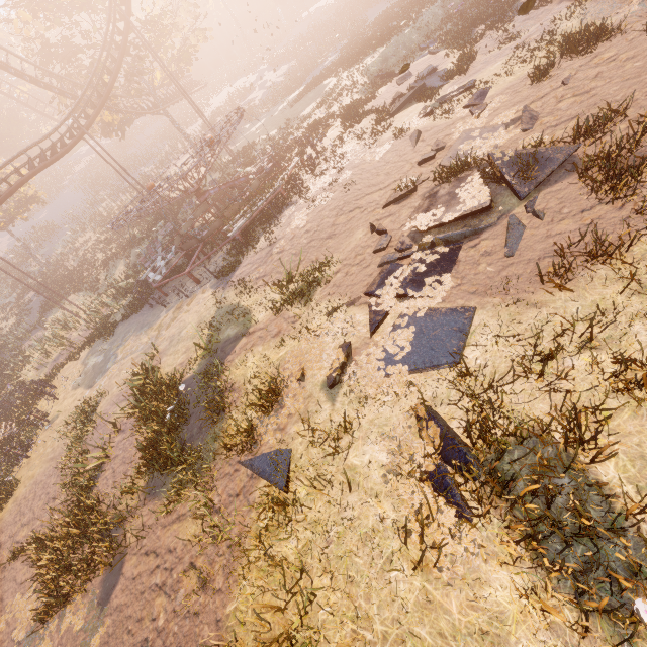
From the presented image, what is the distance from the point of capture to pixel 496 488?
12.7 ft

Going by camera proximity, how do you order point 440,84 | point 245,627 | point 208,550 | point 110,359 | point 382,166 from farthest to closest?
point 110,359
point 440,84
point 382,166
point 208,550
point 245,627

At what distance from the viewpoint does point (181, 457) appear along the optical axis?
25.1 ft

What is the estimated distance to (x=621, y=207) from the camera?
19.2 feet

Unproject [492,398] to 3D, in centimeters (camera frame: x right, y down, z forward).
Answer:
(265, 118, 506)

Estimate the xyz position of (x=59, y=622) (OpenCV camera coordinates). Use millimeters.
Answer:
(-5650, 6385, 6914)

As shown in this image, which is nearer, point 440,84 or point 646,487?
point 646,487

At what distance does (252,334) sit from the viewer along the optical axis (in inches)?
394

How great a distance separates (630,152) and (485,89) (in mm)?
7470

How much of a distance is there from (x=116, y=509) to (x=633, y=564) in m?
9.72

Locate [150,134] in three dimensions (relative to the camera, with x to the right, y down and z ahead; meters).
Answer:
(-31.79, -34.57, 59.31)

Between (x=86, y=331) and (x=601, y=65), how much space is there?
30.0 meters

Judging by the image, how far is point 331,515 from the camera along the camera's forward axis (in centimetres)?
499

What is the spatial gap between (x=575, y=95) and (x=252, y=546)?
1309cm

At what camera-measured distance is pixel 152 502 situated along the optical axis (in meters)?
7.65

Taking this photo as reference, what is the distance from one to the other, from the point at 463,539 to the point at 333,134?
66.3 ft

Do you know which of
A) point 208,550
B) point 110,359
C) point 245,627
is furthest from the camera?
point 110,359

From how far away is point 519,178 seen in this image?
7.56 meters

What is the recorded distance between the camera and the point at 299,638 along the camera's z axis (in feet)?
13.1

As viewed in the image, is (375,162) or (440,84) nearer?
(375,162)

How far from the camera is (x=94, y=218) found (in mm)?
44219

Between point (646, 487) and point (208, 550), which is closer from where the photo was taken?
point (646, 487)

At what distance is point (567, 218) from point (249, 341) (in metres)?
8.24
